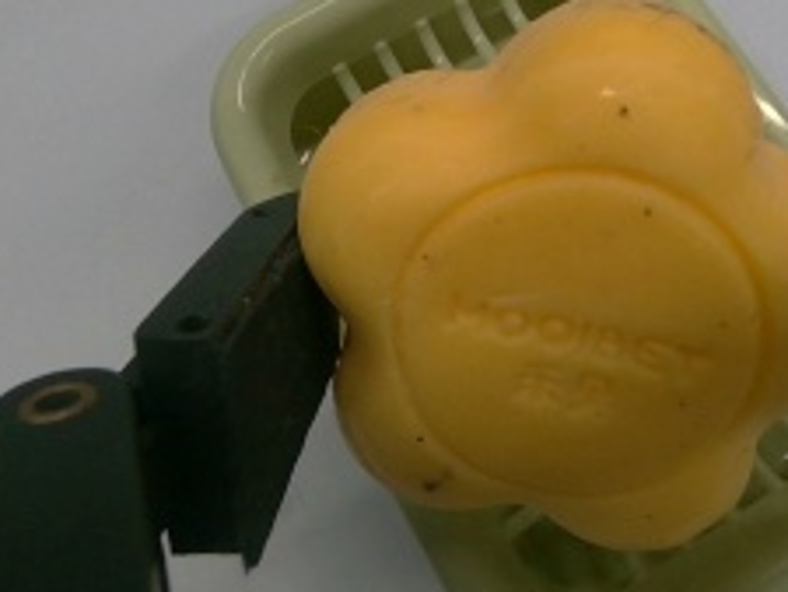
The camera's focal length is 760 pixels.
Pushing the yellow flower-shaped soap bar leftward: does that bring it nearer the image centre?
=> Yes
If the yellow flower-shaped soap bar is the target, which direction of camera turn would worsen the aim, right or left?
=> Left
